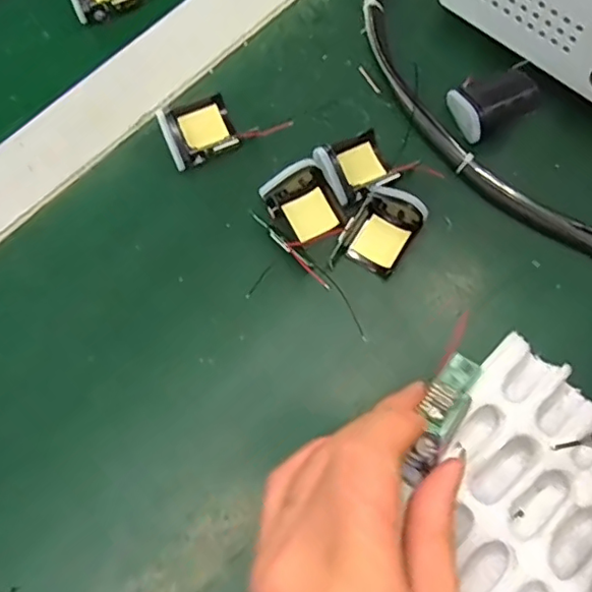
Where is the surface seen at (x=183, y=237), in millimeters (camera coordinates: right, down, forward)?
(-64, -33, 333)

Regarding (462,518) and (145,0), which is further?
(145,0)

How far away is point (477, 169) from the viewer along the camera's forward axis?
33.5cm

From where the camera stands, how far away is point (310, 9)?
1.249 feet

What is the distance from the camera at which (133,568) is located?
281 millimetres

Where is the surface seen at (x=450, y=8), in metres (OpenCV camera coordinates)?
(0.095, -0.177, 0.362)

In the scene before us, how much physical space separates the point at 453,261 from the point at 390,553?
0.195 metres

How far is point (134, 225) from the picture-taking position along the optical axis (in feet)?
1.091

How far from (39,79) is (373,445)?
330 millimetres

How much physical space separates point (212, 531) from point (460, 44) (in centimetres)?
32.6

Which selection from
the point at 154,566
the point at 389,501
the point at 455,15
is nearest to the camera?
the point at 389,501

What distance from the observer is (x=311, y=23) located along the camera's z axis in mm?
378

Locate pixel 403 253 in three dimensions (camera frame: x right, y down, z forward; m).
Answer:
(0.060, -0.024, 0.329)

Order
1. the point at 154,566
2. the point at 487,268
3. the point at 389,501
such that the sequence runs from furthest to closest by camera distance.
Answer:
the point at 487,268
the point at 154,566
the point at 389,501

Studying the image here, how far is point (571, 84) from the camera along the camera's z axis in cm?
34.2

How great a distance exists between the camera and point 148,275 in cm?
32.6

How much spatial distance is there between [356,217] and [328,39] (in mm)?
131

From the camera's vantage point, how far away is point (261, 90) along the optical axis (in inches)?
14.25

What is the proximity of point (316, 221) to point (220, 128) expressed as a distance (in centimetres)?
8.2

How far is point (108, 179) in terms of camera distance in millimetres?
341

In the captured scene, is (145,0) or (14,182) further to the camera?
(145,0)

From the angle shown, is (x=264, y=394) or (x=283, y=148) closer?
(x=264, y=394)

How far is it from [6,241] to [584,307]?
322 mm
